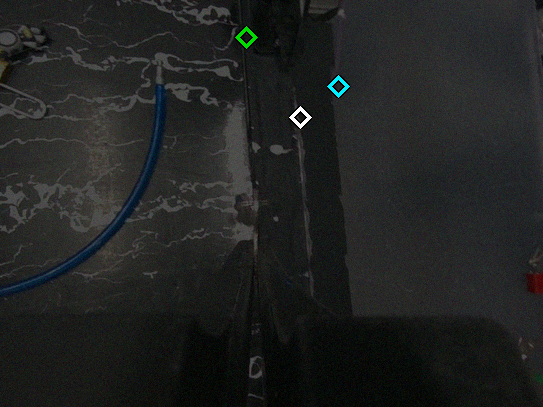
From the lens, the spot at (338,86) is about 51 centimeters away.
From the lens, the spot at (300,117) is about 49 centimeters away.
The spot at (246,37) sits 48 centimeters from the camera.
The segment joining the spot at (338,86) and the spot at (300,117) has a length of 8 centimeters.
